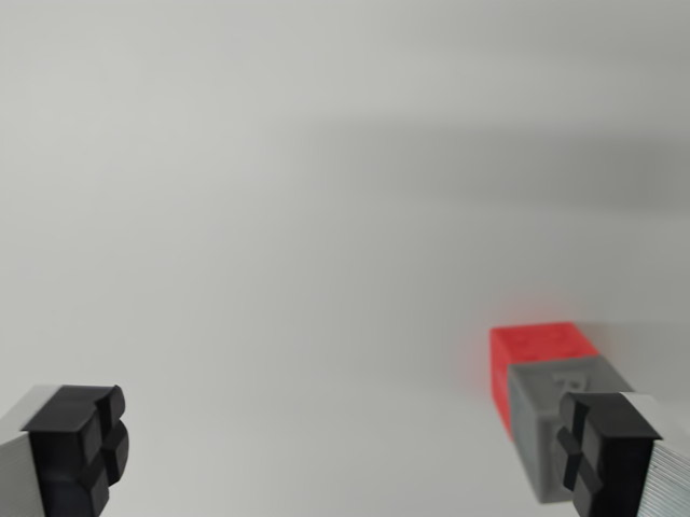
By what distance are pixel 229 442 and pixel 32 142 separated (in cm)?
23.9

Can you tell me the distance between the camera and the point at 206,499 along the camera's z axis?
0.413 m

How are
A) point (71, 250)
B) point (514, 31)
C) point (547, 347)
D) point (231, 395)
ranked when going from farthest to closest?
1. point (231, 395)
2. point (71, 250)
3. point (547, 347)
4. point (514, 31)

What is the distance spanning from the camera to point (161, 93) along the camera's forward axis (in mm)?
332

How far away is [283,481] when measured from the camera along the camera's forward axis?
40.7 cm

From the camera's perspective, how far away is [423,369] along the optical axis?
1.246ft

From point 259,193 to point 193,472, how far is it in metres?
0.216

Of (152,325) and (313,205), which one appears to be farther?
(152,325)

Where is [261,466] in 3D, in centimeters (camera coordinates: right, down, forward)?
(-6.8, 15.2, 40.4)

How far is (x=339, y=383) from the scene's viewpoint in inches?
15.12

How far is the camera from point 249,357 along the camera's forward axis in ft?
1.246

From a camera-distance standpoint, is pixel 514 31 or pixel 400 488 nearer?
pixel 514 31

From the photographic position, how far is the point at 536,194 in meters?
0.344

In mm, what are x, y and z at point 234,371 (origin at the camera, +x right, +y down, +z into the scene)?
(-83, 78, 383)

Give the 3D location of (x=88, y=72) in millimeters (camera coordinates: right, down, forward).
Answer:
(-158, -112, 329)

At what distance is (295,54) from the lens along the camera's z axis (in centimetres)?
32.4

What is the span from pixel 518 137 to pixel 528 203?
1.65 inches

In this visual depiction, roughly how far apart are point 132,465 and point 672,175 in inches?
16.51

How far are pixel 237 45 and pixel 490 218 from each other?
18.6 cm

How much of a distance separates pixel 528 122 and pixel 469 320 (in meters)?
0.133

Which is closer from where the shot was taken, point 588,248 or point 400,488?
point 588,248

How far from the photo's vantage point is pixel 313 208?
1.147 feet

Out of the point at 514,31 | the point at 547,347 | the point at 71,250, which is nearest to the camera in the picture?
the point at 514,31
